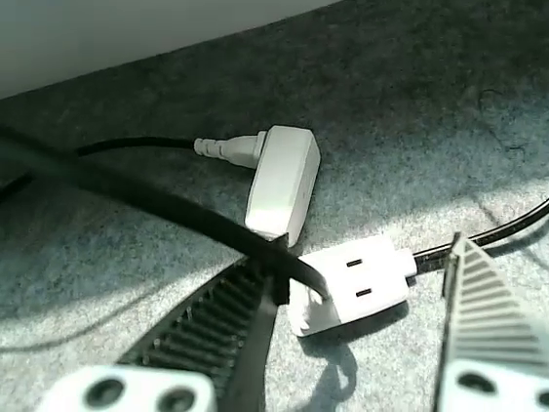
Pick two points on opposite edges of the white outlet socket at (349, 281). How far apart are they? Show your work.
Real size ≈ 3.1 cm
Edges: (337, 245), (361, 318)
Apparent size = √((361 − 337)² + (318 − 245)²) = 77 px
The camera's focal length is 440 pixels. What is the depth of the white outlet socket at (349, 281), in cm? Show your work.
Depth = focal length × real size ÷ apparent size = 440 × 3.1 ÷ 77 = 17.7 cm
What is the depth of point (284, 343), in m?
0.19
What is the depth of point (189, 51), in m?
0.25
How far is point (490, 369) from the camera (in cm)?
7.7
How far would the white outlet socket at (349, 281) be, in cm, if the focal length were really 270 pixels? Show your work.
Depth = focal length × real size ÷ apparent size = 270 × 3.1 ÷ 77 = 10.9 cm
